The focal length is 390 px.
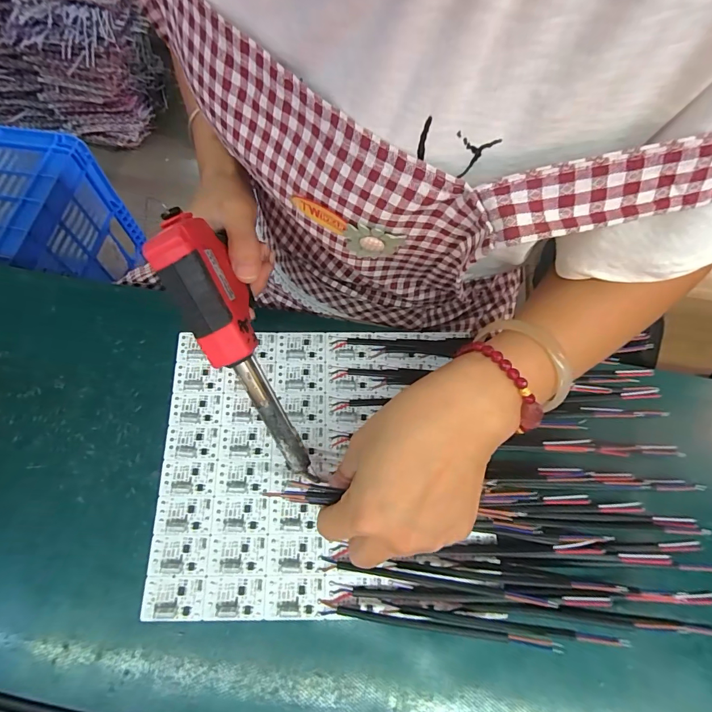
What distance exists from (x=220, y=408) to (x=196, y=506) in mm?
72

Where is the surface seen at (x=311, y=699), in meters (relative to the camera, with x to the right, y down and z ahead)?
(-0.028, 0.213, 0.242)

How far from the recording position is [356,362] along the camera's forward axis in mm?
320

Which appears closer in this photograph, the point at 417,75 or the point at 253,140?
the point at 417,75

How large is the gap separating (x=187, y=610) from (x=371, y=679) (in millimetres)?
125

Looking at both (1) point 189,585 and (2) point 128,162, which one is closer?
(1) point 189,585

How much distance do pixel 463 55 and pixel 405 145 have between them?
4.0 cm

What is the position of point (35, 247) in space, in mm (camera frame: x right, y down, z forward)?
(-570, -192, 663)

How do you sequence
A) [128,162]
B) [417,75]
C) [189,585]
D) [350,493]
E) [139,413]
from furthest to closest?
[128,162] > [139,413] > [189,585] > [350,493] > [417,75]

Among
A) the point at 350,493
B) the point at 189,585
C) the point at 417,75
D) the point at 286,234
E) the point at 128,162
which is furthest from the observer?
the point at 128,162

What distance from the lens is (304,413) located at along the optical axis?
1.001 ft

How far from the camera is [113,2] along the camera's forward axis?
1062mm

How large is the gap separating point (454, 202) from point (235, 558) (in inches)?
10.26

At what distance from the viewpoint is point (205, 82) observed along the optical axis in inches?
8.78

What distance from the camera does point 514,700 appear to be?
0.25 meters

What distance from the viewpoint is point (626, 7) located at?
0.14 metres

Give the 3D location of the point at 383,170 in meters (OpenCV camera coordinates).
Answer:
(0.013, -0.092, 0.197)

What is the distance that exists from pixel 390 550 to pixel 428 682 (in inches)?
4.31

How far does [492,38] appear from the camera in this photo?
0.495 ft

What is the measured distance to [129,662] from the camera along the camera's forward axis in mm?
237

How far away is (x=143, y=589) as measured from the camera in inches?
9.99

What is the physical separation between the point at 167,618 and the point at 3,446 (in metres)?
0.18

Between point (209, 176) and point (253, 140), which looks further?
point (209, 176)
